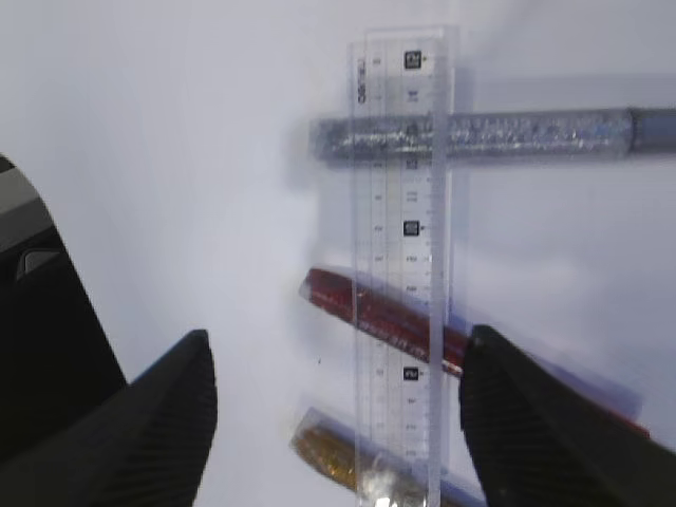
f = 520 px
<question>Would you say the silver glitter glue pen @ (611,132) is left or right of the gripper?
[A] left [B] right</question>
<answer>[B] right</answer>
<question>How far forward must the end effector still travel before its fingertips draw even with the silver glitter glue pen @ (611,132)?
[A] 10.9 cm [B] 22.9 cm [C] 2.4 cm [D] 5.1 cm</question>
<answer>[D] 5.1 cm</answer>
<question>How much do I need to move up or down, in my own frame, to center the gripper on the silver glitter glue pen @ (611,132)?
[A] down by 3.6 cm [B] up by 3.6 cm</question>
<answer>[B] up by 3.6 cm</answer>
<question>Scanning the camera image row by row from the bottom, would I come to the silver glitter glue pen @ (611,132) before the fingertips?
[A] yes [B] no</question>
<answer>[B] no</answer>
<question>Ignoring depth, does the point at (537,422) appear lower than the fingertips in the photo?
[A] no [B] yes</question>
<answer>[B] yes</answer>
